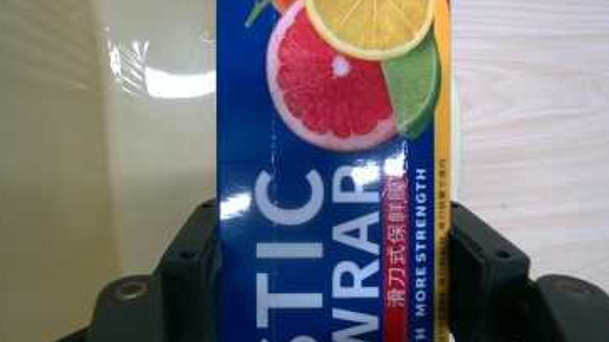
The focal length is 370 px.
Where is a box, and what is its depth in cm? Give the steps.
Pixel: (333, 96)
Edge pixels: (218, 199), (448, 199)
Apparent size = 448 − 218 = 230 px
True size ≈ 5.4 cm
Distance = focal length × true size ÷ apparent size = 370 × 5.4 ÷ 230 = 8.7 cm
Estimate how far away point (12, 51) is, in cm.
14.6
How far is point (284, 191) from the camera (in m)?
0.084
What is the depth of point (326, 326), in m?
0.084
